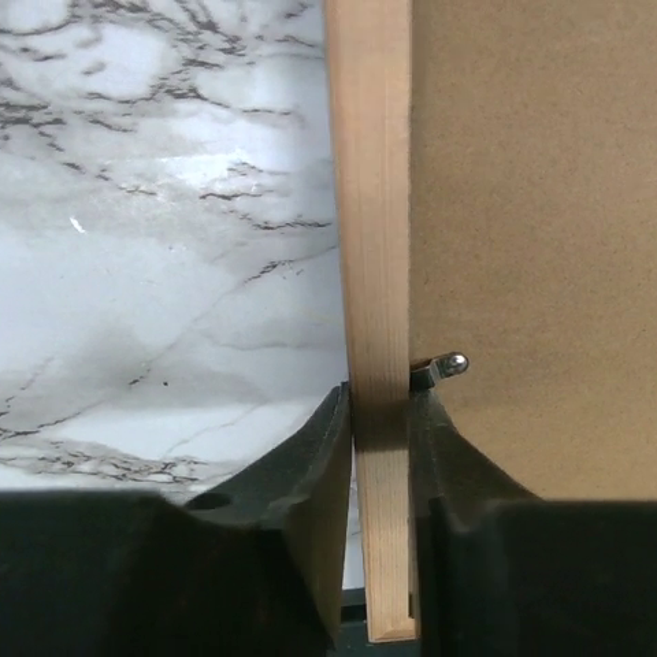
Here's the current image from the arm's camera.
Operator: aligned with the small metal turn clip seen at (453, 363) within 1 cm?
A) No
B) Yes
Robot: A
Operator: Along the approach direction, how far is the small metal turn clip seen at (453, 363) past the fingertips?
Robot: 0.6 cm
